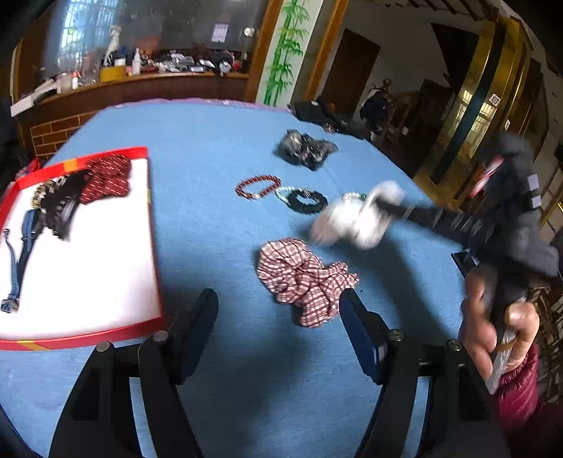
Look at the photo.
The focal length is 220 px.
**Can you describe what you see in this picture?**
A black gripper is in view along with several scrunchies and bands, some lying loose and some in a red-rimmed white tray, while a person's hand holds a dark device at the right.

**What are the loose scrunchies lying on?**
They are lying on a blue tabletop.

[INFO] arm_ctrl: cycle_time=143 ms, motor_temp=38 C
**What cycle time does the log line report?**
143 ms

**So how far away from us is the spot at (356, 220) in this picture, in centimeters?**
18.8 cm

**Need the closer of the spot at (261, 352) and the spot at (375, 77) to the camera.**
the spot at (261, 352)

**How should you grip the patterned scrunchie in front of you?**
Pinch a fold of fabric gently.

